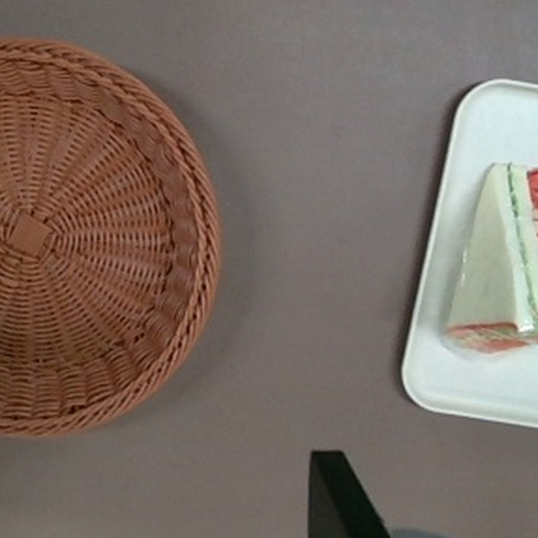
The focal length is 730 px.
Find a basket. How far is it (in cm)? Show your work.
Position in the image: (23, 231)
Opposite edges: (20, 40), (20, 433)
Span in pixels = 433 − 40 = 393 px
Real span ≈ 28.9 cm
Depth = focal length × real span / span in pixels = 730 × 28.9 / 393 = 53.7 cm
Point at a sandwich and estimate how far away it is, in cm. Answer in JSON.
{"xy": [514, 291], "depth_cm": 49.6}
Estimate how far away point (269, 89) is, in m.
0.561
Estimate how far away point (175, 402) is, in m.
0.599
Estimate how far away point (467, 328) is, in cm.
55.9
